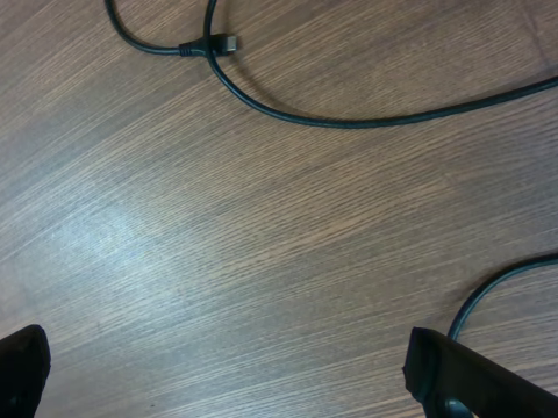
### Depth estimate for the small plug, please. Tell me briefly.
The distance from the camera to the small plug is 280 millimeters.

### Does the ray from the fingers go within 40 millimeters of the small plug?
no

